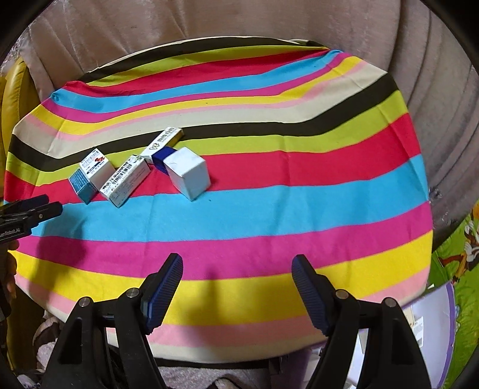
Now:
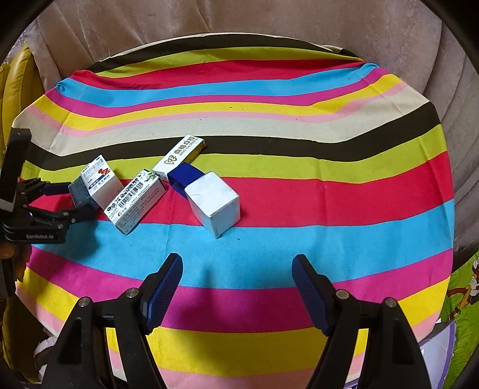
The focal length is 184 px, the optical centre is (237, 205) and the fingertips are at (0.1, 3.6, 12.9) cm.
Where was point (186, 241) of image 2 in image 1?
[166, 206]
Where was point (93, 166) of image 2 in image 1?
[90, 157]
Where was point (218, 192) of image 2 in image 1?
[189, 159]
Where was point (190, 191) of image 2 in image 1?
[168, 161]
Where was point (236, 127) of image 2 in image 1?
[211, 118]
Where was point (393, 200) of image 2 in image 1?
[358, 163]
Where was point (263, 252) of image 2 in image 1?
[232, 208]
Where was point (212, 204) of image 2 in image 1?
[184, 167]
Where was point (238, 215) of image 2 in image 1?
[208, 180]
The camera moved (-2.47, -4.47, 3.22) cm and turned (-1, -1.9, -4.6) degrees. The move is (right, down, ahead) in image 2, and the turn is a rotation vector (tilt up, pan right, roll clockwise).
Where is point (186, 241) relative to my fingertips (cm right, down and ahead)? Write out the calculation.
Match in image 1: (166, 206)
Lens distortion: small
Without the rotation = (166, 206) rotated by (1, 1.9, 4.6) degrees = (173, 197)
Disparity in y = 197 - 241 = -44 px
Pixels from centre = 197 - 205 = -8 px
Depth = (focal length * move down - pixels from centre * move ahead) / disparity = (184 * (-4.47) - (-8) * 3.22) / (-44) = (-822.48 - (-25.76)) / (-44) = -796.72 / (-44) = 18.1 cm
Right of the camera ≈ -5.3 cm
Down from the camera ≈ 3.7 cm
Offset = (right, down, depth) - fingertips = (-5.3, 3.7, 18.1) - (0.1, 3.6, 12.9) = (-5.4, 0.1, 5.2) cm
Would closing now pinch that exact spot? no
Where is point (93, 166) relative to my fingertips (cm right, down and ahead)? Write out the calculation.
Match in image 1: (90, 157)
Lens distortion: too large to triangulate
Depth by eye ≈ 18.3 cm
Right of the camera ≈ -18.9 cm
Down from the camera ≈ -5.0 cm
Offset = (right, down, depth) - fingertips = (-18.9, -5.0, 18.3) - (0.1, 3.6, 12.9) = (-19.0, -8.6, 5.4) cm
Would closing now pinch that exact spot? no
